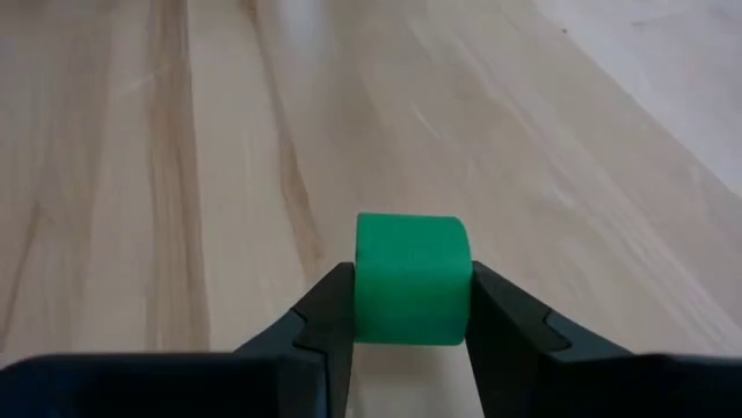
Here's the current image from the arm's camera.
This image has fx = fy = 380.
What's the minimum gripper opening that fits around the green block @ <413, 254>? 0.029 metres
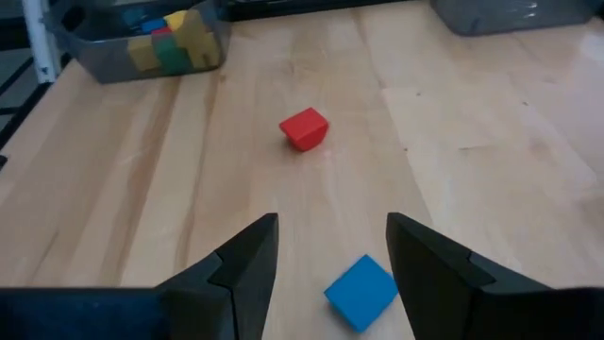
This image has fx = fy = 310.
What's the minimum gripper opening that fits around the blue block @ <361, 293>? 0.037 metres
